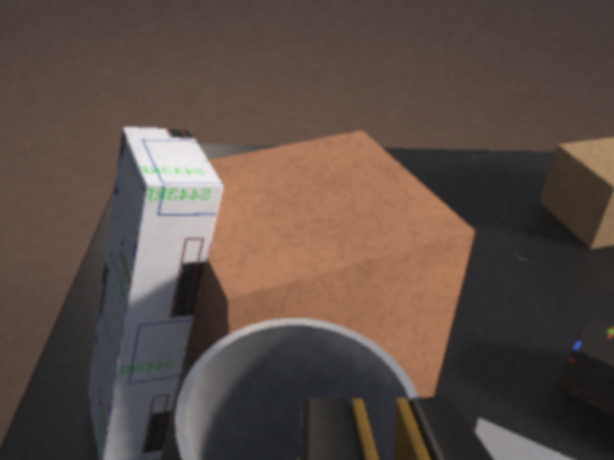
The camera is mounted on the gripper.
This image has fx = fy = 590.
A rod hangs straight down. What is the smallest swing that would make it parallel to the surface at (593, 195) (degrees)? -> 0
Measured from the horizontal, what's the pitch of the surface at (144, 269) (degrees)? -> 90
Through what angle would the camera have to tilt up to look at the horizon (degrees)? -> 38
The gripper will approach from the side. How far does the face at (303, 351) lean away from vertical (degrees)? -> 6
